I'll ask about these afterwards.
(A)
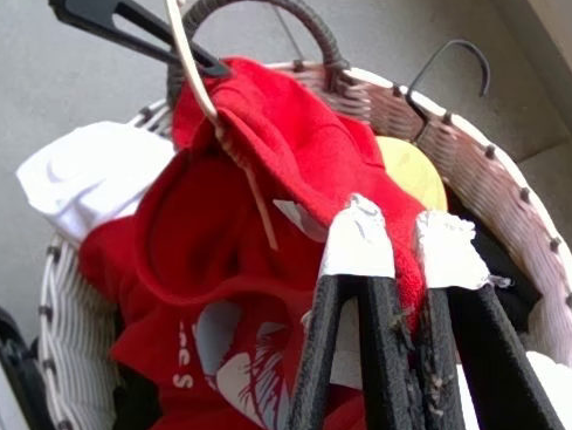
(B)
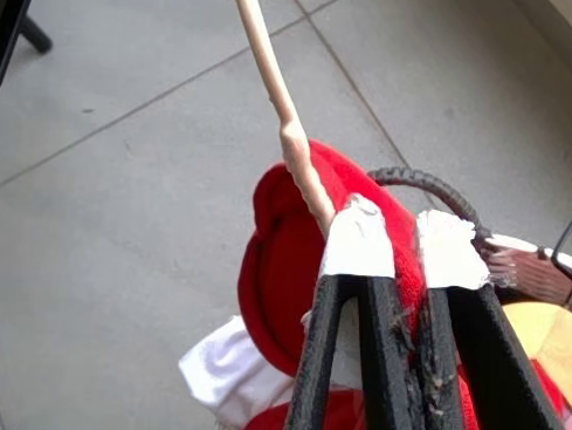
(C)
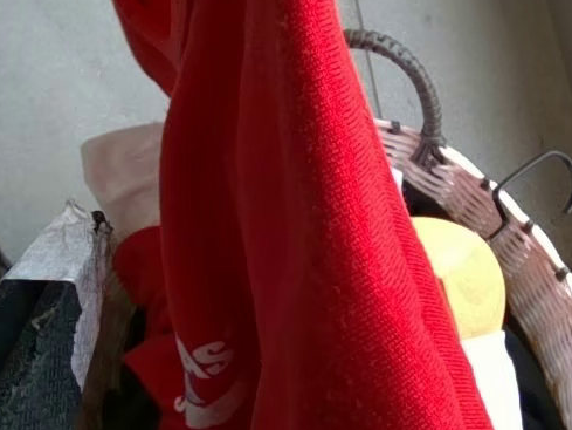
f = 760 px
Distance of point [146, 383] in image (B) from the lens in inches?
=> 36.6
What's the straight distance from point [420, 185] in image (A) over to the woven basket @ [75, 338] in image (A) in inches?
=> 10.3
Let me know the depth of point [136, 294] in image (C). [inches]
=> 19.0
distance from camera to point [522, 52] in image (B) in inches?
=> 39.3
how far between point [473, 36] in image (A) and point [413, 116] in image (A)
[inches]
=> 17.0
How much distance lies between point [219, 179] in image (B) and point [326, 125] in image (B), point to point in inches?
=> 6.4
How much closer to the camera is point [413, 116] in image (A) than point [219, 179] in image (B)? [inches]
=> 19.3
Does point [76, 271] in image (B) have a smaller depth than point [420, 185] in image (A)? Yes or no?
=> No.
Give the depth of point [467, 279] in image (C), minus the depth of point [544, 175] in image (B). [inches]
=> -17.5
